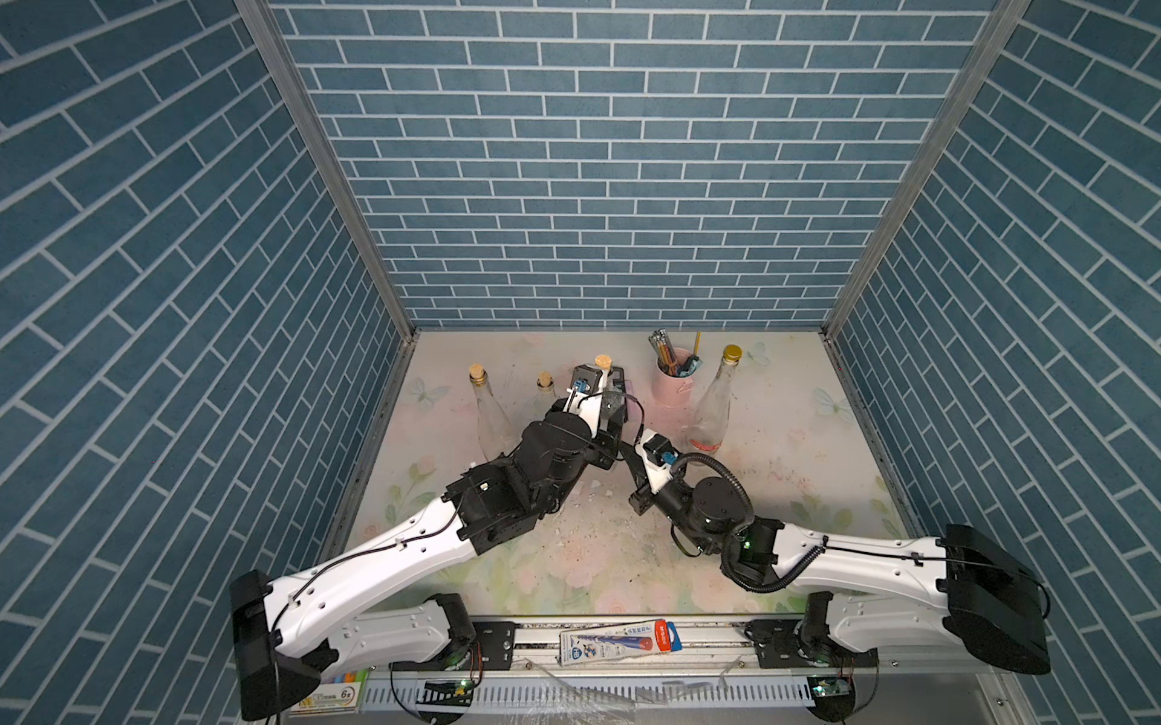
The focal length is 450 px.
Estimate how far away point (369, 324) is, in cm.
108.8
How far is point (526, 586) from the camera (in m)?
0.82
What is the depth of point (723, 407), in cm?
83.6
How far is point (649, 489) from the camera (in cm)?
63.7
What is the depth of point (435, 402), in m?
1.08
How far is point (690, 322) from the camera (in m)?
1.27
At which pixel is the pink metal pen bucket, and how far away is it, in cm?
(670, 392), 101.4 cm
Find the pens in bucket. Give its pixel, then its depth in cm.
(667, 362), 101.0 cm
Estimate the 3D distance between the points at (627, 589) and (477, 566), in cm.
28.6
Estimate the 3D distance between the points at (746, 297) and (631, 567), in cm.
74.3
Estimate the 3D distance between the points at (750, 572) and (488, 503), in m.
0.35
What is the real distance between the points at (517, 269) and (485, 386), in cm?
47.8
